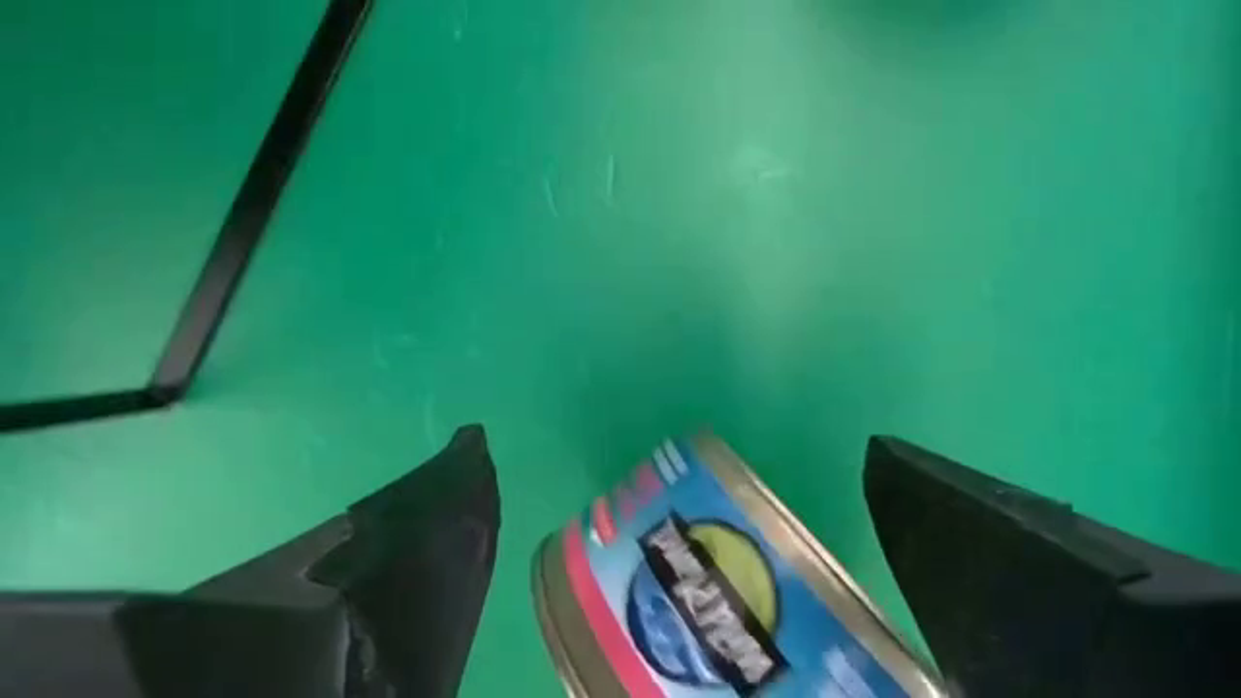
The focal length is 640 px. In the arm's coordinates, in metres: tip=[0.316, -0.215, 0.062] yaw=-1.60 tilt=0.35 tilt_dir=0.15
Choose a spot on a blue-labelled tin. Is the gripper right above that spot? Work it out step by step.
Blue-labelled tin: at (708, 584)
Spot straight below the gripper: (687, 459)
Error right in the picture: about 0.003 m
Error up in the picture: about -0.017 m
Picture right, in the arm's axes = (cos(yaw), sin(yaw)) = (cos(-1.60), sin(-1.60)) = (-0.029, -1.000)
Picture up, in the arm's axes = (-sin(yaw), cos(yaw)) = (1.000, -0.029)
Move = error right * picture right + error up * picture up = 0.003 * (-0.029, -1.000) + (-0.017) * (1.000, -0.029) = (-0.017, -0.003) m
Target = tip + move = (0.316, -0.215) + (-0.017, -0.003) = (0.299, -0.218) m
Distance to move = sqrt((-0.017)^2 + (-0.003)^2) = 0.017 m
Lined up (within 0.02 m)? 0.017 < 0.02, so yes
